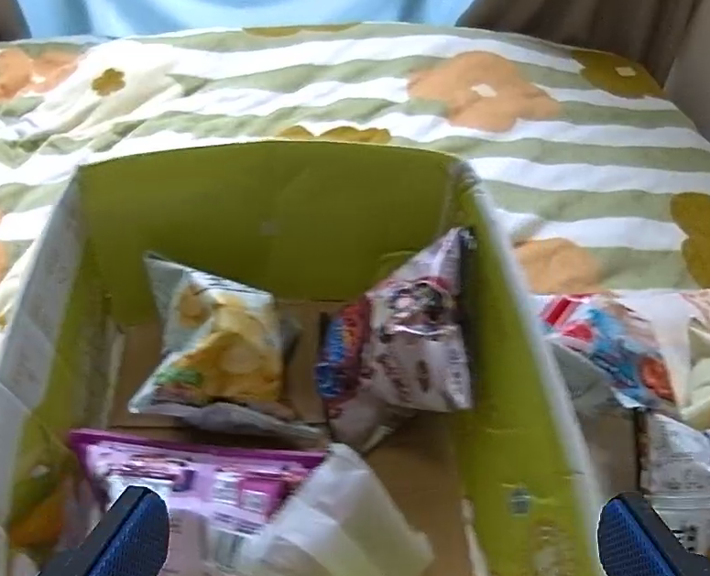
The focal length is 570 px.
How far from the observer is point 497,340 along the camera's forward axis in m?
0.291

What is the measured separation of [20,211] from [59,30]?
0.811 meters

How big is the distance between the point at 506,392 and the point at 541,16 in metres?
1.305

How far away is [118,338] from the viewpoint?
36.2 cm

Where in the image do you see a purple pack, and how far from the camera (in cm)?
(194, 505), 22.1 cm

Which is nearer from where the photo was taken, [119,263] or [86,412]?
[86,412]

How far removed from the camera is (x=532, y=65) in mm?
1084

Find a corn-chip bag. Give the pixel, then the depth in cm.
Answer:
(217, 349), 28.6 cm

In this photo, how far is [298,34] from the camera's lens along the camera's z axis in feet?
3.487

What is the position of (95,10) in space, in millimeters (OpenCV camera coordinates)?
(-680, -739, 1242)

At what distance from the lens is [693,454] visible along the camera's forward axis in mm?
263

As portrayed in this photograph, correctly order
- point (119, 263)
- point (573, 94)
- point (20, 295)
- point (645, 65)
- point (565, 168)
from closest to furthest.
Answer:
point (20, 295) → point (119, 263) → point (565, 168) → point (573, 94) → point (645, 65)

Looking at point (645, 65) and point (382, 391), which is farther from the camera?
point (645, 65)

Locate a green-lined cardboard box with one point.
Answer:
[515,367]

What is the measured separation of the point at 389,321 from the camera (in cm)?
30.0

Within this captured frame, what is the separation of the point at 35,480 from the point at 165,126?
75.9cm

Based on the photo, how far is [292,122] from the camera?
2.944ft

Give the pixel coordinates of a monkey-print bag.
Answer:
[414, 349]

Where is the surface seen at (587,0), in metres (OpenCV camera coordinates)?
(0.564, -0.736, 1.199)

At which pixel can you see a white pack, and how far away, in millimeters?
(341, 550), 223 millimeters

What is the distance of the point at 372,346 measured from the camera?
301 mm

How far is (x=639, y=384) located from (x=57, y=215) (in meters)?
0.357
